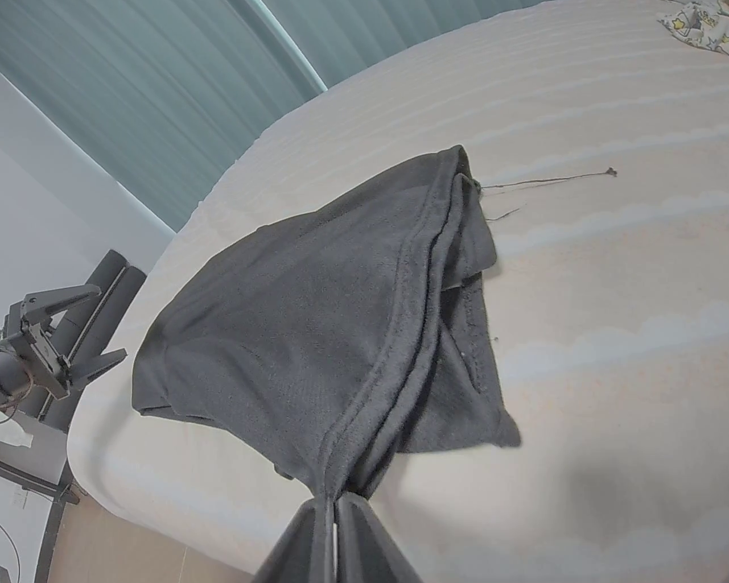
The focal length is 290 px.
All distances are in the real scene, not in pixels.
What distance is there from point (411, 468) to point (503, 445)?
0.121 ft

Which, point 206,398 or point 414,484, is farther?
point 206,398

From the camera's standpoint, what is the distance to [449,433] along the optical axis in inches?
4.08

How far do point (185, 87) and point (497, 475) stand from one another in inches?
80.64

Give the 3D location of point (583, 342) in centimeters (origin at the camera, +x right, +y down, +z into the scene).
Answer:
(8.9, 1.7, 10.5)

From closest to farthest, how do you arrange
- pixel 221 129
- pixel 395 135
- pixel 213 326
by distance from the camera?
pixel 213 326 → pixel 395 135 → pixel 221 129

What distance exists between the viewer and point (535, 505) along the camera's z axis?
7.7 centimetres

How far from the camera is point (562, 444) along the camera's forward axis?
8.5cm

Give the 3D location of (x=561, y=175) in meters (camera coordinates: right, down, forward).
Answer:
(0.130, -0.080, 0.177)

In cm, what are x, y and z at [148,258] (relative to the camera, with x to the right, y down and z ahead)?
(-152.7, -29.4, 180.3)

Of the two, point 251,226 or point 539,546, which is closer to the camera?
point 539,546

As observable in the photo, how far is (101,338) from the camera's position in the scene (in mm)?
1368

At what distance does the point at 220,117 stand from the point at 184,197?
2.223 feet

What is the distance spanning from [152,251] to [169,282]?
184.0 cm

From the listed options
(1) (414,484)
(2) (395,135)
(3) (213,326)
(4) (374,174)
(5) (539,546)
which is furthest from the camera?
(2) (395,135)

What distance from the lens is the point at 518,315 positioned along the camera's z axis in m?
0.128

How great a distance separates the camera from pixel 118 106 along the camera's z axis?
1333mm

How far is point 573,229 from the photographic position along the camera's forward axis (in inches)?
5.73

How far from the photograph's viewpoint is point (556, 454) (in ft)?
0.277

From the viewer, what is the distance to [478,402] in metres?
0.104

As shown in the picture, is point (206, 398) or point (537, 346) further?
point (206, 398)

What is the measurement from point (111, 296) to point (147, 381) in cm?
192.3

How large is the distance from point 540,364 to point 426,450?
0.057 m
